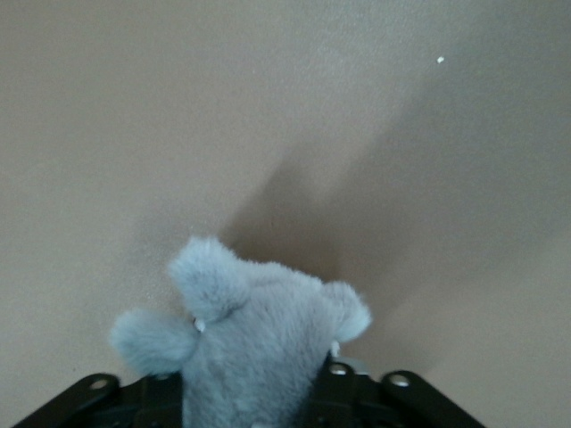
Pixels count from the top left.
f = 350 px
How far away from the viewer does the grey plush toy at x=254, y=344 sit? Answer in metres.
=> 0.111 metres.
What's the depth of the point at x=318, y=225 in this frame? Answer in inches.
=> 6.1 inches.
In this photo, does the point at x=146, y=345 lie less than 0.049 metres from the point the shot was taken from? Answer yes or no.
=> No.
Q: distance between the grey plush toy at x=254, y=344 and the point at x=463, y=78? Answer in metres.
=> 0.132 metres.
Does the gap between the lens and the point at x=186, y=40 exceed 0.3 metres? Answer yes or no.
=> No.
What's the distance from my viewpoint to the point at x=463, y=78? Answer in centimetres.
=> 14.1 centimetres.
